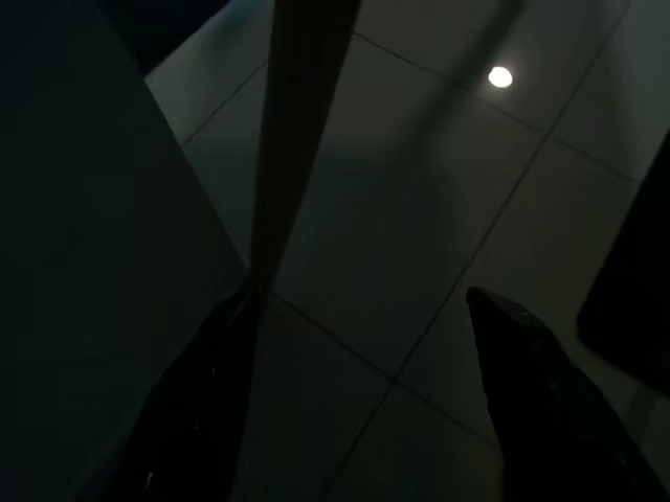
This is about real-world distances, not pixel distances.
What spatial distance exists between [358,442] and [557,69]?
0.861m

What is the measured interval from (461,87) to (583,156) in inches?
11.31

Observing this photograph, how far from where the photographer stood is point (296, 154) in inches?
13.46

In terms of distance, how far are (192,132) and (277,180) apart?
589mm

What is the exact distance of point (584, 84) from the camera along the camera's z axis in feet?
2.900

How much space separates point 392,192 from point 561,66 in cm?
48.2

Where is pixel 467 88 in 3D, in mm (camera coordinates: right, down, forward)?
(281, -347, 888)

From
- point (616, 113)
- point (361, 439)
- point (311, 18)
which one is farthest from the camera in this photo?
point (616, 113)

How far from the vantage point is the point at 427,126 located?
865mm

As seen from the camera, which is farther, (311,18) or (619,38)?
(619,38)

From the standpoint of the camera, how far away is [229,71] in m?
0.919

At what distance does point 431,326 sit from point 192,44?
0.815m

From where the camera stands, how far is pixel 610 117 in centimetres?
86.2

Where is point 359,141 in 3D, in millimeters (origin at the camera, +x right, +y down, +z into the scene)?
(49, -224, 859)

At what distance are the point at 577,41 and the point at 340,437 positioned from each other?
3.154 feet

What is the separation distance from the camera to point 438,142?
33.60 inches

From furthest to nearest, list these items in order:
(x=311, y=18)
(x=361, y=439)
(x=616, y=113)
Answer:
1. (x=616, y=113)
2. (x=361, y=439)
3. (x=311, y=18)

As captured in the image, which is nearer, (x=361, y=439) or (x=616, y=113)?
(x=361, y=439)

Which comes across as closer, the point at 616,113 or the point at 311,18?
the point at 311,18

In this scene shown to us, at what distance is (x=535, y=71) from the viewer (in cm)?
89.5

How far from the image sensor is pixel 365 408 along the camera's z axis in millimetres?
685

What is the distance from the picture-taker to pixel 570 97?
0.876 metres

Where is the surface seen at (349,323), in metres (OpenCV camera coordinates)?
(0.024, 0.129, 0.738)
